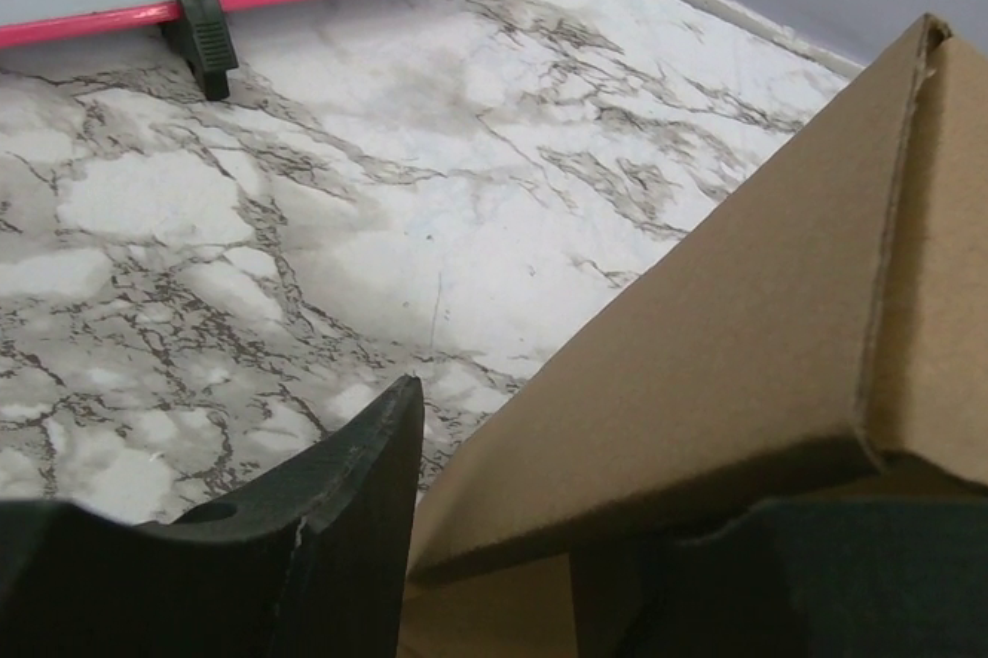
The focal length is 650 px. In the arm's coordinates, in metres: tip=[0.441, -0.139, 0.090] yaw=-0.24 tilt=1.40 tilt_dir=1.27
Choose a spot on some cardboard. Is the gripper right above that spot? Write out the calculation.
Cardboard: pixel (890, 312)
Where the gripper would land: (413, 475)
Gap right in the picture ~ 0.009 m
Gap up in the picture ~ -0.028 m, after correcting for the viewing angle (in raw pixels, the point is above the landing spot)
Picture right, in the arm's axes = (cos(yaw), sin(yaw)) = (cos(-0.24), sin(-0.24)) = (0.971, -0.238)
Picture up, in the arm's axes = (-sin(yaw), cos(yaw)) = (0.238, 0.971)
Move = gap right * picture right + gap up * picture up = 0.009 * (0.971, -0.238) + (-0.028) * (0.238, 0.971) = (0.002, -0.029) m
Goal = tip + move = (0.441, -0.139) + (0.002, -0.029) = (0.443, -0.168) m
Distance to move = sqrt(0.002**2 + (-0.029)**2) = 0.029 m
Lined up (within 0.02 m)? 0.029 >= 0.02, so no
